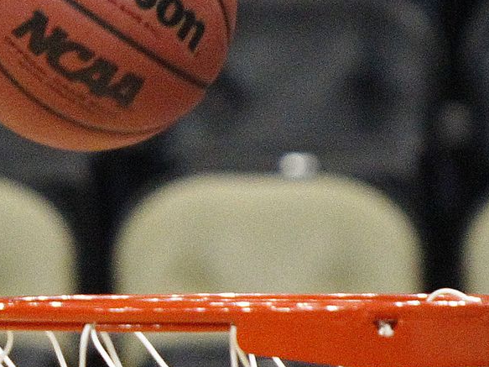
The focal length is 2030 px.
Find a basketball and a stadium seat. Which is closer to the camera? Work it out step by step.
Basketball: at (88, 1), depth ≈ 175.5 cm
Stadium seat: at (266, 238), depth ≈ 261.6 cm
Comparison: 175.5 < 261.6
Closer: basketball
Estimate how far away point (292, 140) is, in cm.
272.8
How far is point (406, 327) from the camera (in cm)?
161.7
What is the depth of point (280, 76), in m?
2.78
